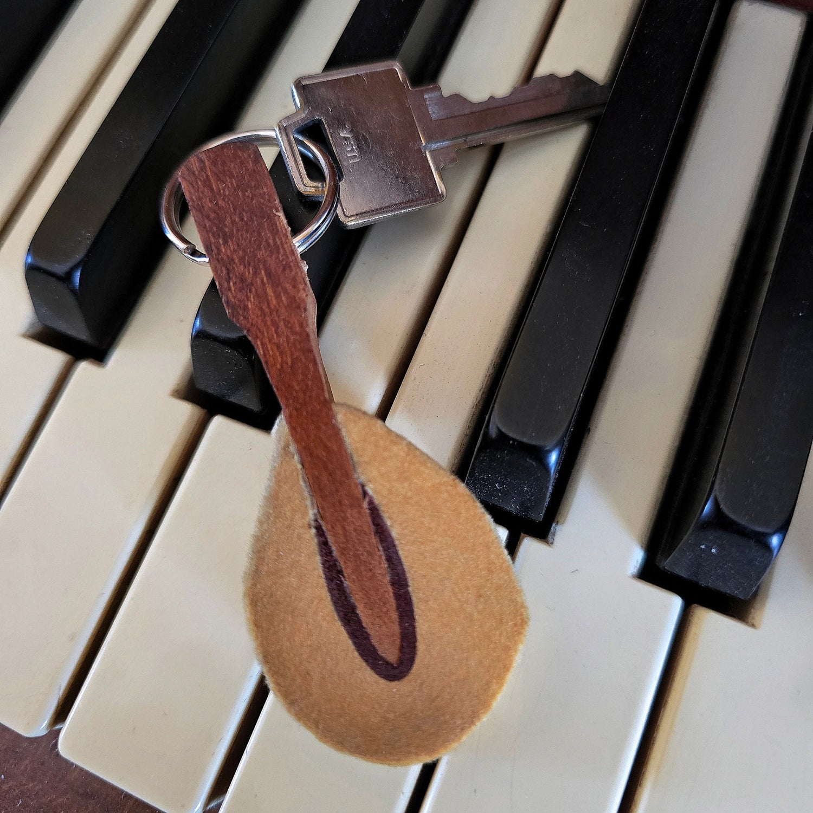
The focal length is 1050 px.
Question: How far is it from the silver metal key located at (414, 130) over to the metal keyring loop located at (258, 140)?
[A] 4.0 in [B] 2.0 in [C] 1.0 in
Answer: [C] 1.0 in

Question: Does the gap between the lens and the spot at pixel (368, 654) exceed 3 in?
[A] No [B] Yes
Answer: [B] Yes

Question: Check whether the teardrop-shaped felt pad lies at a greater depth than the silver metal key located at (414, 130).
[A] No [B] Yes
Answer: [A] No

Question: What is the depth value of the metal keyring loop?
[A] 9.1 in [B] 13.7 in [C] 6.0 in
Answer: [C] 6.0 in

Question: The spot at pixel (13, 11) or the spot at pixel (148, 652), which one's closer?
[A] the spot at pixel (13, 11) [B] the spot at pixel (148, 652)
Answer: [B] the spot at pixel (148, 652)

